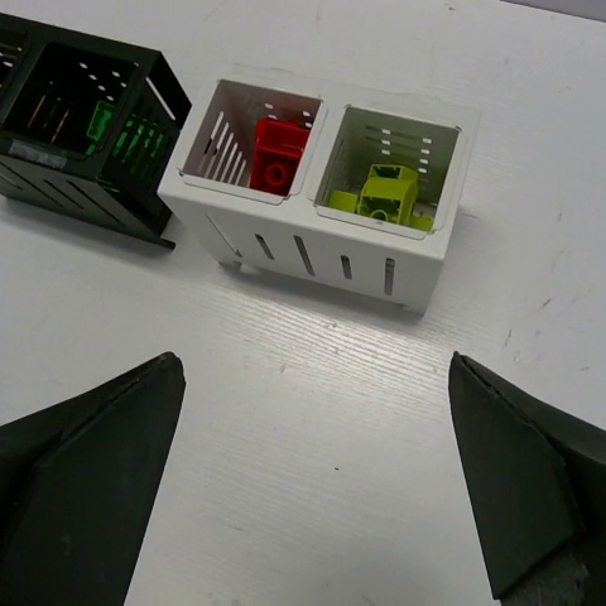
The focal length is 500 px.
Prompt: What's the distance from the claw tips to the black container at 65,119? Answer in cm. Roughly is fine. Answer in JSON.
Response: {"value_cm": 37}

Prompt: In which direction and by how much should the end effector translate sideways to align with the white container at 362,126? Answer in cm. Roughly is fine. Answer in JSON. Positive means right.
Response: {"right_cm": 2}

Prompt: What's the remaining forward stroke to the white container at 362,126? Answer in cm. Roughly is fine. Answer in JSON.
Response: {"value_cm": 23}

